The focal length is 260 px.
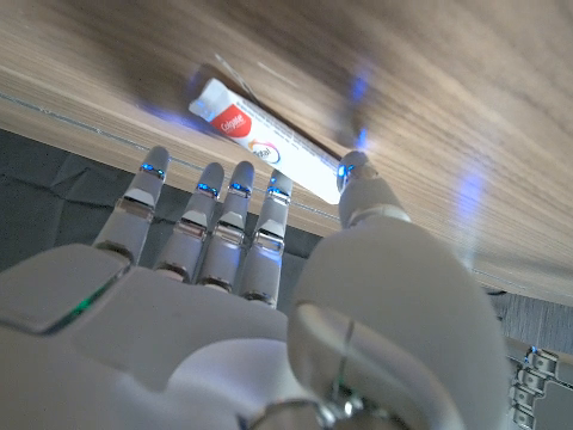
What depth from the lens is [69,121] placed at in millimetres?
243

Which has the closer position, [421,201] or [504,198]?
[504,198]

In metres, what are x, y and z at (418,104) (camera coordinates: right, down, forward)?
(0.048, -0.037, 0.103)

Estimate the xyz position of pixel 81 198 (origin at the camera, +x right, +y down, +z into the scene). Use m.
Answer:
(-0.438, -0.032, 0.525)

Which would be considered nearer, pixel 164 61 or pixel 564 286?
pixel 164 61

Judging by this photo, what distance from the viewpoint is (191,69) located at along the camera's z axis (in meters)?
0.11

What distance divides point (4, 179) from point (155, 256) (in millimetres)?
315

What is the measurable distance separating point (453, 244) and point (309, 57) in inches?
12.31

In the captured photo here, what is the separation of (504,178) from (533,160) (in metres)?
0.02

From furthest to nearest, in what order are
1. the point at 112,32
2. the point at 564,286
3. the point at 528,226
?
the point at 564,286, the point at 528,226, the point at 112,32

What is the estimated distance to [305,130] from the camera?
0.14 meters

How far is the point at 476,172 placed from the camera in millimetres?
143

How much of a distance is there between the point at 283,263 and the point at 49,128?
0.56m

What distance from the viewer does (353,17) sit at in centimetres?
7.4

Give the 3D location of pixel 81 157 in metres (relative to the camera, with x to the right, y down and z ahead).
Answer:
(-0.427, -0.111, 0.514)

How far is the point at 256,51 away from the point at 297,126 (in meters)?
0.05

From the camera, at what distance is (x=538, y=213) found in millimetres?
175

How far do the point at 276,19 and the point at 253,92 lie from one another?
4.2cm

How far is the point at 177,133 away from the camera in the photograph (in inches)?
7.81

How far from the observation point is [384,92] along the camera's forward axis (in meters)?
0.10

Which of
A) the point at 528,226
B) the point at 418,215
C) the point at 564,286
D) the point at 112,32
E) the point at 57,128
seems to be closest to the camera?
the point at 112,32

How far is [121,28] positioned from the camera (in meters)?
0.10

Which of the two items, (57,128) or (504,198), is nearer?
(504,198)
